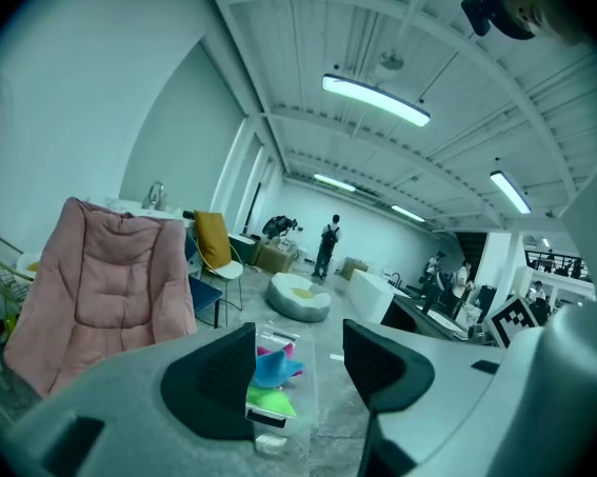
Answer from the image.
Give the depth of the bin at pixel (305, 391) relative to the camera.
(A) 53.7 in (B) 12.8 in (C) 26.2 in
C
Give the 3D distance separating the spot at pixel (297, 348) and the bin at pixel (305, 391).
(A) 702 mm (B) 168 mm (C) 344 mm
C
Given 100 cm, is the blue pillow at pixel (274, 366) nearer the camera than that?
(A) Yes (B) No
A
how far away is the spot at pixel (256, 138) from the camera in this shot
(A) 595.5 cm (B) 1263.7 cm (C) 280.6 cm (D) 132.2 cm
C
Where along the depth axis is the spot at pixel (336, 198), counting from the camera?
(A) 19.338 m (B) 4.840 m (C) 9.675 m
B
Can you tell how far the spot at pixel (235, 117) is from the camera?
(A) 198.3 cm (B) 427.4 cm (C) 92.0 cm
A
